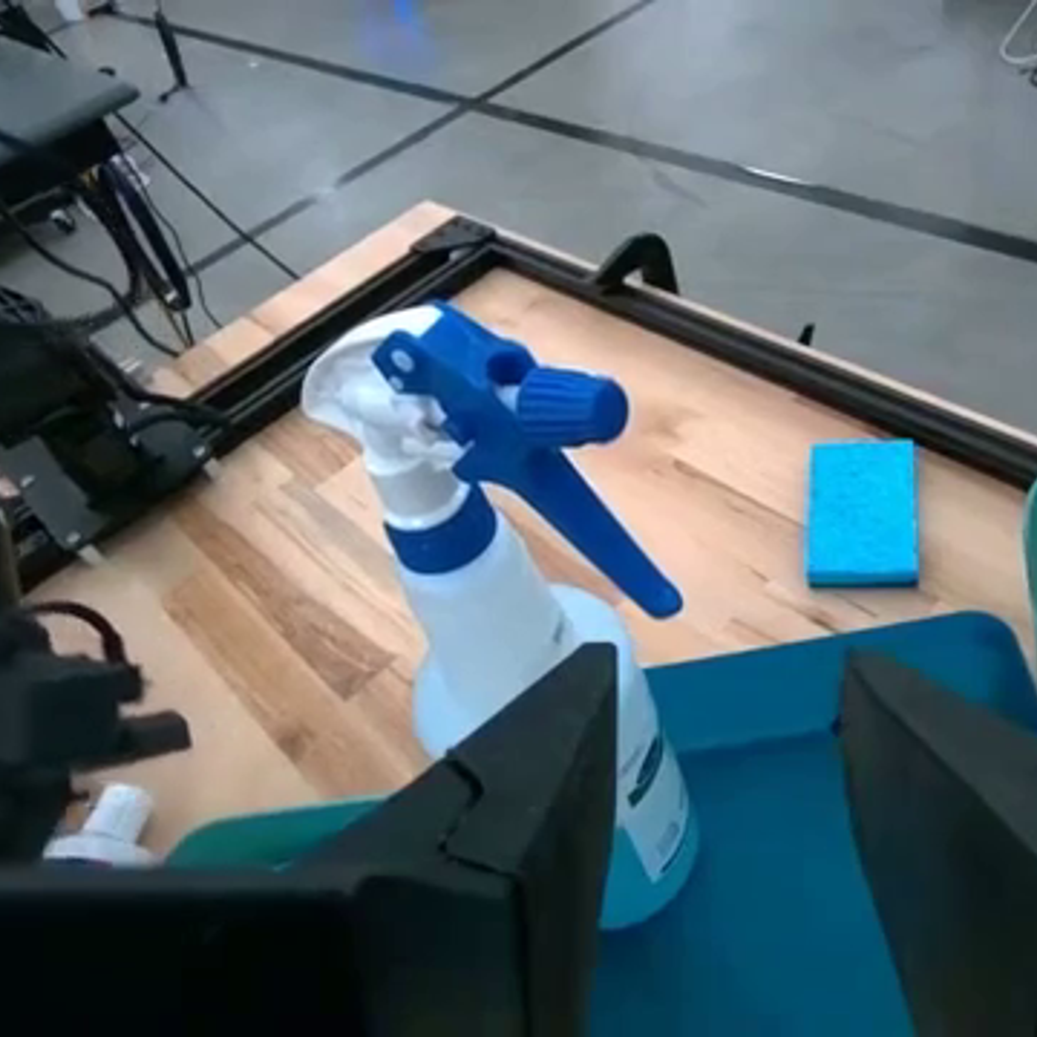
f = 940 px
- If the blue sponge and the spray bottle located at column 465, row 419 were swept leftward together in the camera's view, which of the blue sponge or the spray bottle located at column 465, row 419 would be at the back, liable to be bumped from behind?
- The blue sponge.
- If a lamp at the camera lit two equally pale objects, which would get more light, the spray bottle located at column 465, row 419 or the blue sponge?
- The spray bottle.
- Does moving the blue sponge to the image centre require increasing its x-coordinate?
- No.
